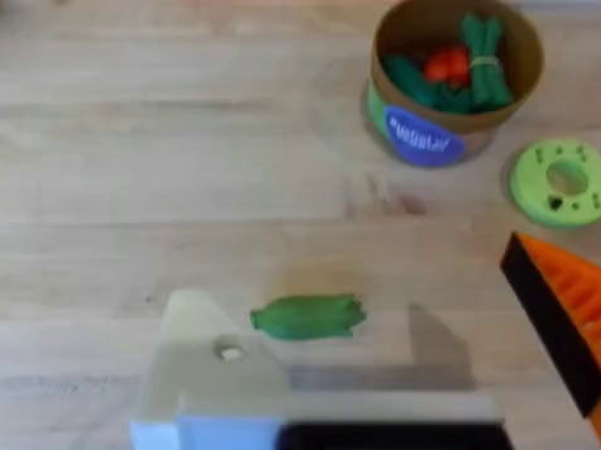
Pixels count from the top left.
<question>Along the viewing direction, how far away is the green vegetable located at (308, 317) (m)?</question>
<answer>Maybe 0.365 meters.</answer>
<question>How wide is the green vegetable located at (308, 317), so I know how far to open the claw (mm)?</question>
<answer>My estimate is 35 millimeters.</answer>
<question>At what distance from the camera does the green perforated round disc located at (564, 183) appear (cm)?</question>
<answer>About 43.1 centimeters.</answer>
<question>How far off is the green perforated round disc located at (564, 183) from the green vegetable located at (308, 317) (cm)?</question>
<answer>27.6 centimeters</answer>
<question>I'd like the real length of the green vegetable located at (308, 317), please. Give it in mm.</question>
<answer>Roughly 93 millimeters at its longest.</answer>
